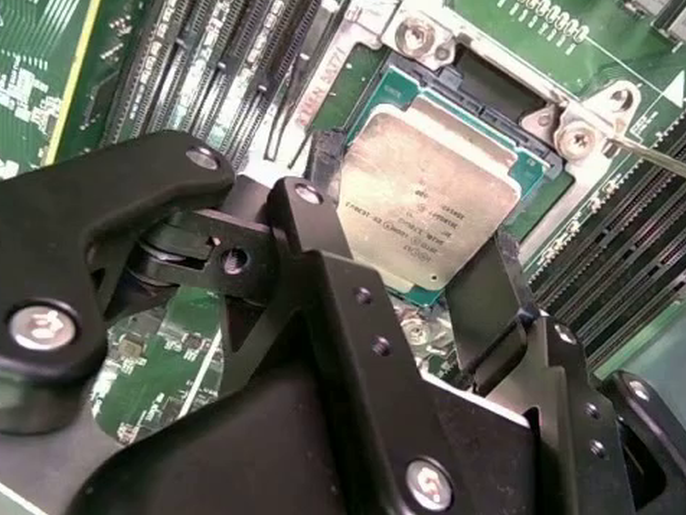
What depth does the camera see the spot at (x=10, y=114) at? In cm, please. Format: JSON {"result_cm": 14.7}
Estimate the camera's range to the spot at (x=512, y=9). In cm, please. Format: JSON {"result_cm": 12.7}
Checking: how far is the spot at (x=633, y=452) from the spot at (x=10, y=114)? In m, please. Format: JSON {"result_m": 0.164}
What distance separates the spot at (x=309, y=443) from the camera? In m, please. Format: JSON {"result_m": 0.069}
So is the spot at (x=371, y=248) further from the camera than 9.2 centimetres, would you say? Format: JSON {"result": true}
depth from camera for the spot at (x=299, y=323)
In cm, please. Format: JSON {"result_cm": 9.3}
